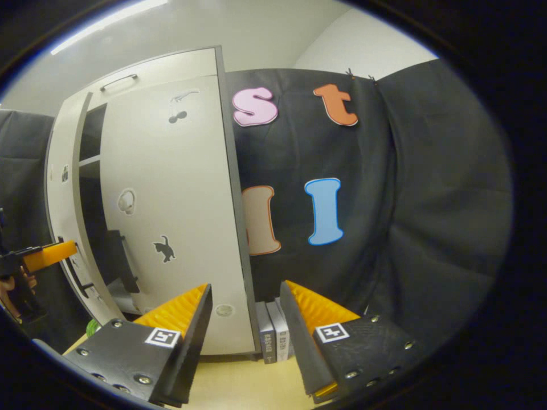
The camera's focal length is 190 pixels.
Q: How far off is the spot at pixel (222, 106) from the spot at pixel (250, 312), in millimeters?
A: approx. 484 mm
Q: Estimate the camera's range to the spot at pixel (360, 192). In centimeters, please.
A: approx. 70 cm
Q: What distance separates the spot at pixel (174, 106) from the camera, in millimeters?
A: approx. 268 mm
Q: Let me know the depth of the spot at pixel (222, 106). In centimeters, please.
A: approx. 29 cm
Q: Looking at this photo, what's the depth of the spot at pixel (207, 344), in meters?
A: approx. 0.32 m
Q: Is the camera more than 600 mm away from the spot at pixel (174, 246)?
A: no
